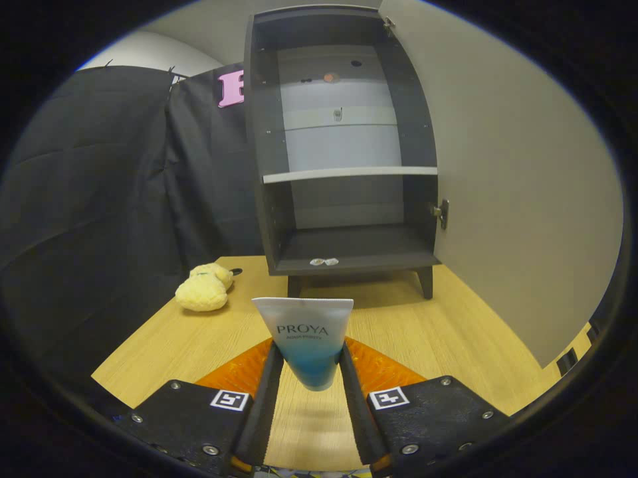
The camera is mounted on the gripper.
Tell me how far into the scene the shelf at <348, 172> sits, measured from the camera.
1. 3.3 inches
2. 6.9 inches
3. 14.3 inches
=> 3
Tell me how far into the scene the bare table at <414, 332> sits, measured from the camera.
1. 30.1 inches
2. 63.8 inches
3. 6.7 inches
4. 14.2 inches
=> 4
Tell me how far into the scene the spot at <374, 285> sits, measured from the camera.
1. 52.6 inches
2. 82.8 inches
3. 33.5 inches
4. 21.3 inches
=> 4
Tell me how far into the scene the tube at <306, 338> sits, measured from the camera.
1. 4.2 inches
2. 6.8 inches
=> 1
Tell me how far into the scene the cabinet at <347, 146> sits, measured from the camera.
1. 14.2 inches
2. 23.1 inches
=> 2
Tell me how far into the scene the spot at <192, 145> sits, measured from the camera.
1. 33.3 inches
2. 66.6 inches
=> 1
